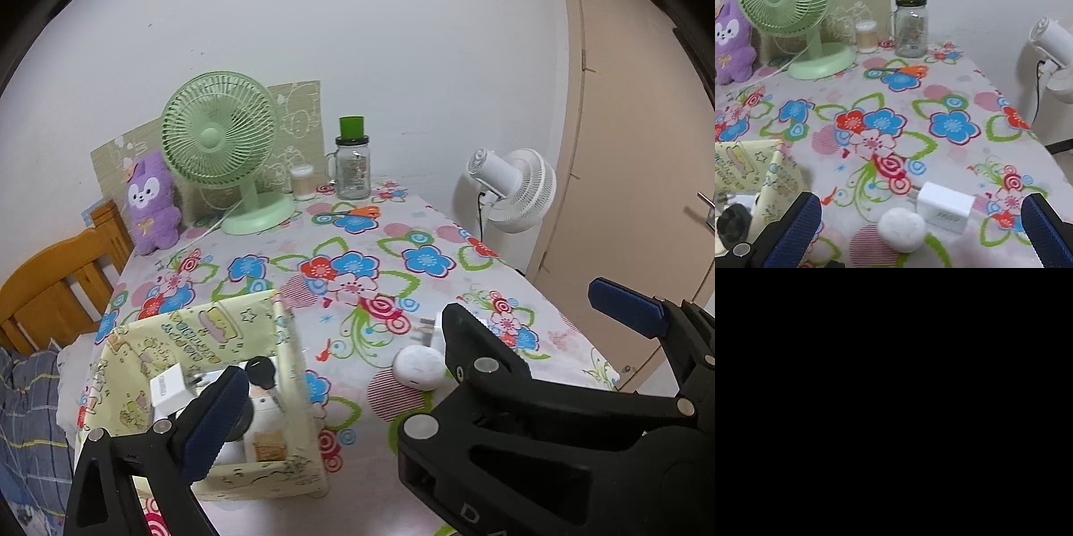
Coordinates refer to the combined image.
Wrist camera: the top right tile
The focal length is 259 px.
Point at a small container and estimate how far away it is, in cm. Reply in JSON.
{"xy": [867, 36], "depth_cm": 60.9}
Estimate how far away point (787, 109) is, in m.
0.447
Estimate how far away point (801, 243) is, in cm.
8.8
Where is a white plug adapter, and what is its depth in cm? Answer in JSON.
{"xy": [944, 207], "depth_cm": 24.6}
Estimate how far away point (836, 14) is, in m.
0.623
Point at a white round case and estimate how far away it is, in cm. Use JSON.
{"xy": [902, 228], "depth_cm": 24.9}
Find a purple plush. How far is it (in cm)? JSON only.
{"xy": [732, 42], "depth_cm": 48.9}
